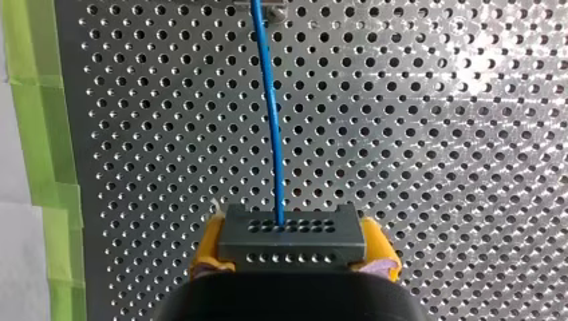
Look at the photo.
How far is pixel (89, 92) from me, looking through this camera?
37.0 centimetres.
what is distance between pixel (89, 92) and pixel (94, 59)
3.1 centimetres.
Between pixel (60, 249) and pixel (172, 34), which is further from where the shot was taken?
Pixel (60, 249).
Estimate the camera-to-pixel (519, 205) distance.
37.3 centimetres.
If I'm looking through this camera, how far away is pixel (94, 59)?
36.1 centimetres.
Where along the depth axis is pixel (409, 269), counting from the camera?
39.8 centimetres.
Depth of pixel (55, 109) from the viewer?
37.4 centimetres.
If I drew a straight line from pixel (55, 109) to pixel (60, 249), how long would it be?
14.5 centimetres.
